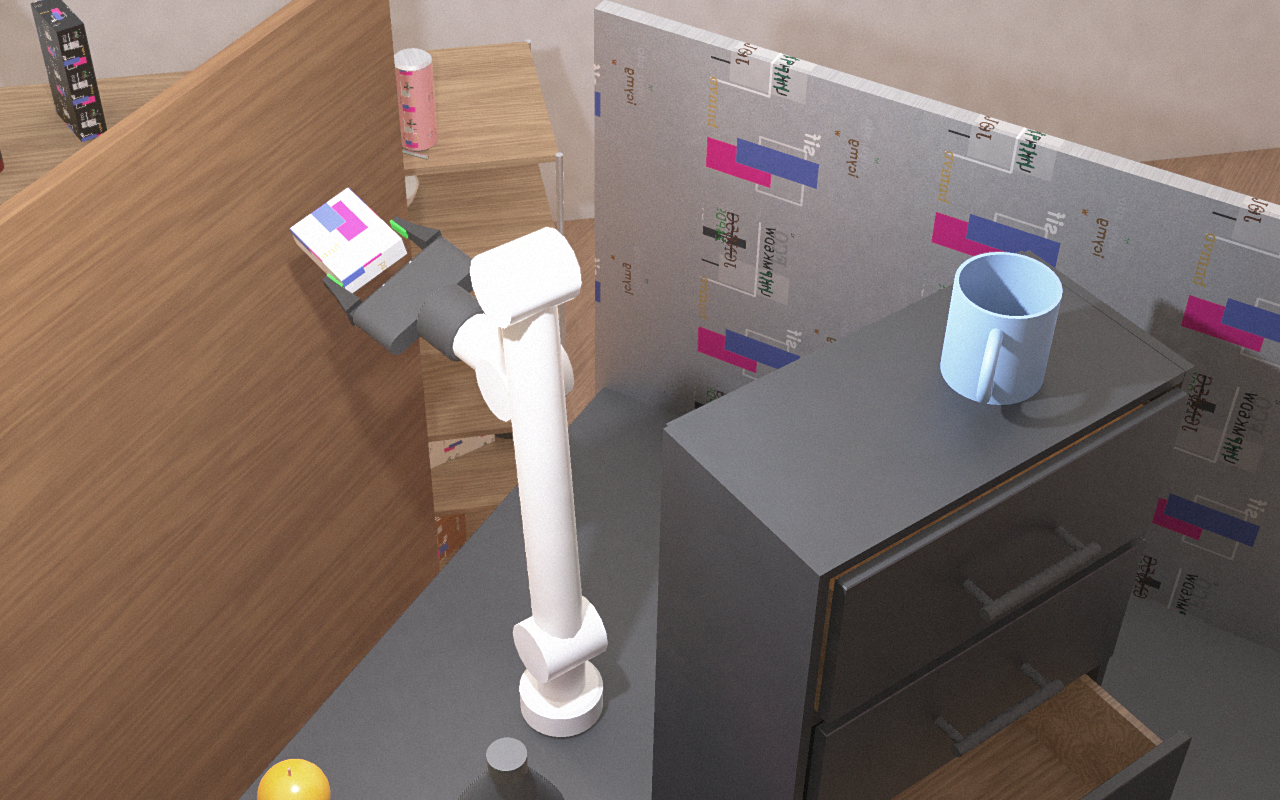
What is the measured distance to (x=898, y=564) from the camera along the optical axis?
1.244 meters

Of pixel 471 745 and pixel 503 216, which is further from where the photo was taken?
pixel 503 216

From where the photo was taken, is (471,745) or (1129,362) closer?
(1129,362)

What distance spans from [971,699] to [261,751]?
111.1 cm

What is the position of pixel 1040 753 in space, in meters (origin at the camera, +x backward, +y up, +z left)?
(-1.696, -0.332, -0.376)

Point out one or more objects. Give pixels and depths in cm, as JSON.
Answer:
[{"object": "box", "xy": [348, 240], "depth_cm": 170.9}]

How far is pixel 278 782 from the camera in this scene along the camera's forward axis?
63.20 inches

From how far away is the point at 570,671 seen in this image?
1.678m

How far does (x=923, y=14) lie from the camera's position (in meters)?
3.558

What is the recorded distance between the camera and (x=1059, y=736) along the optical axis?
1.676m

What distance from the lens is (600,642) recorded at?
5.474 feet

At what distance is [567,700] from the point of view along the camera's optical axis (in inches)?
67.13

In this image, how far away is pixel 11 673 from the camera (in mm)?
1755

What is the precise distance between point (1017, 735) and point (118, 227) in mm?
965

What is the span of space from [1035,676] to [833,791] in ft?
0.661

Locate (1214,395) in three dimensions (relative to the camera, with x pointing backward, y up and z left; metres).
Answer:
(-1.664, 0.004, -0.529)

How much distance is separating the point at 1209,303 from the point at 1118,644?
1.282 ft

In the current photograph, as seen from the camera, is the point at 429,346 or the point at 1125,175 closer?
the point at 1125,175
